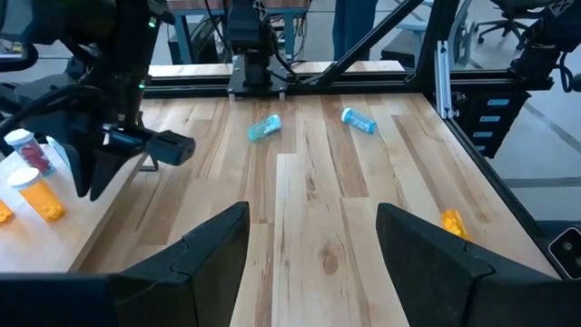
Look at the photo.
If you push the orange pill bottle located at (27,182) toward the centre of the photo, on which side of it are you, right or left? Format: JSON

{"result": "left"}

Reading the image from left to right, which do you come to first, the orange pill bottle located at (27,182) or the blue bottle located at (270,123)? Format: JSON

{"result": "the orange pill bottle"}

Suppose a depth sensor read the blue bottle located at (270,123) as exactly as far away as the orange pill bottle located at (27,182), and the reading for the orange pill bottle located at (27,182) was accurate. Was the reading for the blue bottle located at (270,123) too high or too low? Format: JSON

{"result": "too low"}

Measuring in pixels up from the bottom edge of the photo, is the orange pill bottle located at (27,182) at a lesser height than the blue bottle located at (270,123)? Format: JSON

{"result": "yes"}

